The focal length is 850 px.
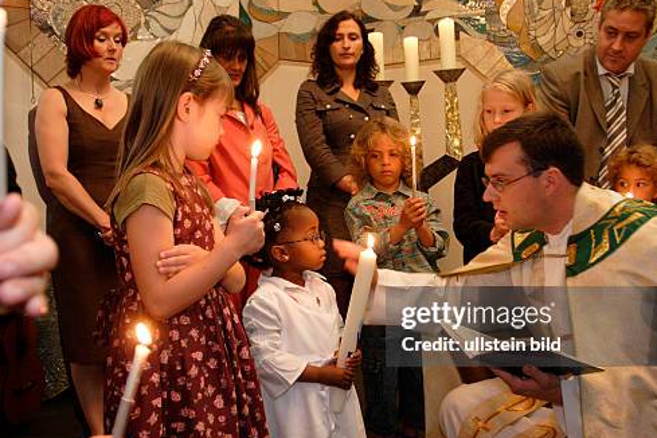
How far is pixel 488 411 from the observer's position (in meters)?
3.03

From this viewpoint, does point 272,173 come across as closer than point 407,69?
Yes

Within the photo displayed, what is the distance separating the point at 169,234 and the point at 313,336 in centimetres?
102

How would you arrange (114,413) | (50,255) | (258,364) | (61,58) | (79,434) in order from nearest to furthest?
(50,255)
(114,413)
(258,364)
(79,434)
(61,58)

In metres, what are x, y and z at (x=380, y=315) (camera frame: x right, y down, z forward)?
(0.22, 0.40, 3.52)

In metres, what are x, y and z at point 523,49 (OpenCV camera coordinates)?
(1.55, -1.35, 6.83)

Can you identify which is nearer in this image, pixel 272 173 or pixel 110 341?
pixel 110 341

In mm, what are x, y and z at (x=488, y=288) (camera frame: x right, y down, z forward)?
(610, 264, 3260)

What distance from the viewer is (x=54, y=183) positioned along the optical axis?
12.1 ft

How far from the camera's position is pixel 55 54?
19.0 feet

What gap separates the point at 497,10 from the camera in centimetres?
692

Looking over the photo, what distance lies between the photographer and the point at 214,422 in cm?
247

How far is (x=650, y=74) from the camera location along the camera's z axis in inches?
178

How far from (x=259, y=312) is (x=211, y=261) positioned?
2.95ft

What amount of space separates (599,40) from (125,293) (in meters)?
2.96

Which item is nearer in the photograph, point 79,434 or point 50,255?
point 50,255

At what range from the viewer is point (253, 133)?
159 inches

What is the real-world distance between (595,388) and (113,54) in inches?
99.3

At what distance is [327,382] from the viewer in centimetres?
312

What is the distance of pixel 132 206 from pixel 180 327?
0.39 metres

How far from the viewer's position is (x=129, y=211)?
7.93ft

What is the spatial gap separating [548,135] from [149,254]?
138cm

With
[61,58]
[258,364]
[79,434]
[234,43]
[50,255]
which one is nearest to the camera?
[50,255]
